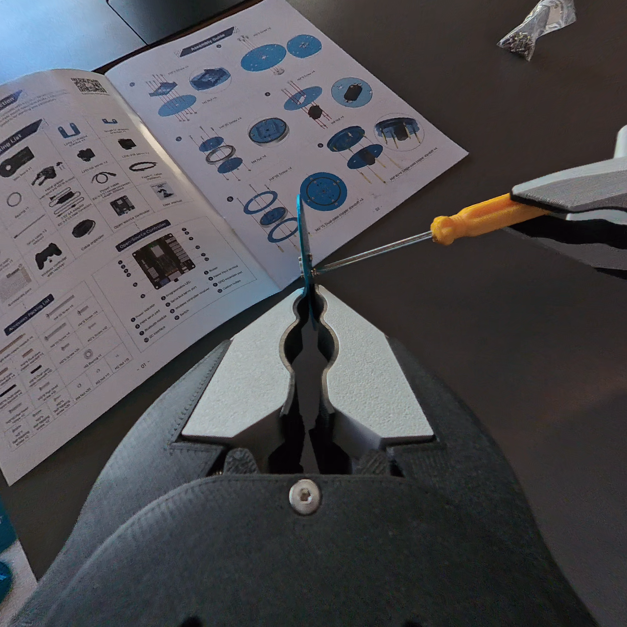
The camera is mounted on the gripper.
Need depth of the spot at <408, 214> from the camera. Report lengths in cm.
~21.9 centimetres.
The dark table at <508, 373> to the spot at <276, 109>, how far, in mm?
~296 millimetres.
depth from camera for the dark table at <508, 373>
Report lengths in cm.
~18.3 centimetres.
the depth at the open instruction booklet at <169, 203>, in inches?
~8.0 inches.
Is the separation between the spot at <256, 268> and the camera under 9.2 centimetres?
No.
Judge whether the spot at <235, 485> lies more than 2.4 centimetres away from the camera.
Yes.
